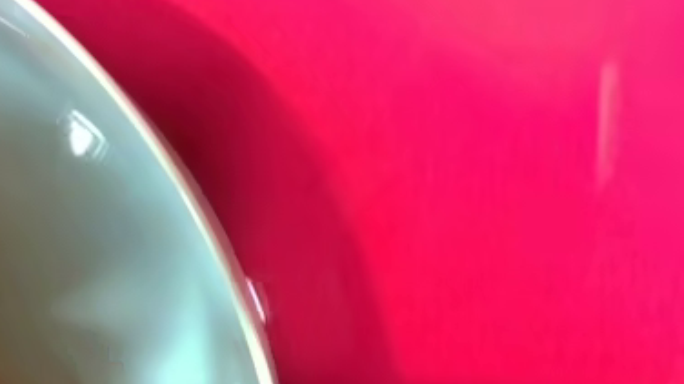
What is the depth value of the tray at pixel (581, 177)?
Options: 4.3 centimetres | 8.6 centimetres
8.6 centimetres

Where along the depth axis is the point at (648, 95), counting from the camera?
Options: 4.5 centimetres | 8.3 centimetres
8.3 centimetres

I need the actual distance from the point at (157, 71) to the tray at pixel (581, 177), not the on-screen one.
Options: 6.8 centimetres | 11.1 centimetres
6.8 centimetres

